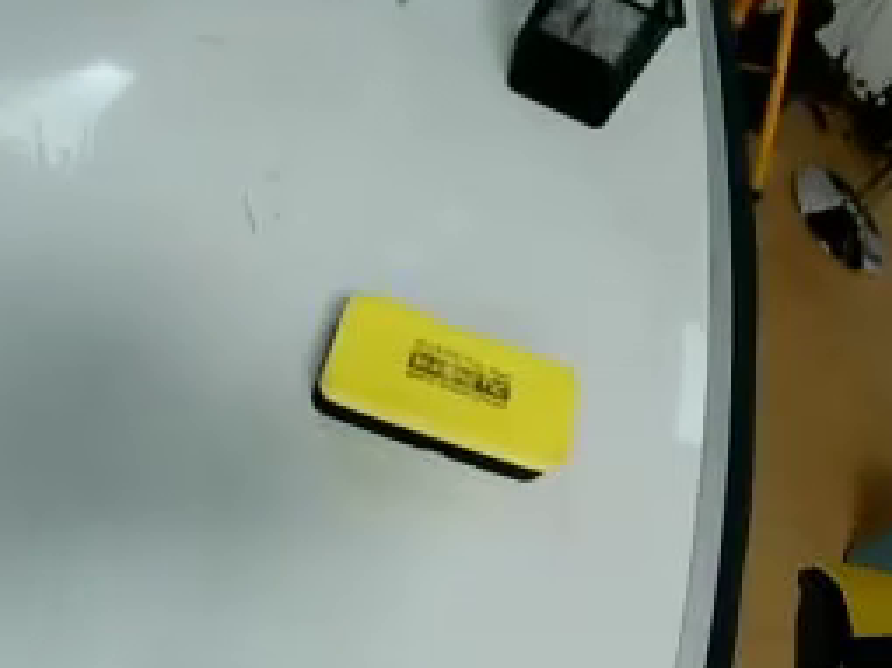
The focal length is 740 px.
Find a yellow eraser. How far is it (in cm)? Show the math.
Location: (414, 379)
Edges: (329, 347), (571, 428)
Apparent span = √((571 − 329)² + (428 − 347)²) = 255 px
Real span ≈ 10.9 cm
Depth = focal length × real span ÷ apparent span = 740 × 10.9 ÷ 255 = 31.6 cm
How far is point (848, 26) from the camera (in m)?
2.274
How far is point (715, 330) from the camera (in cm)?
39.9
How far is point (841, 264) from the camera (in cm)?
176.7
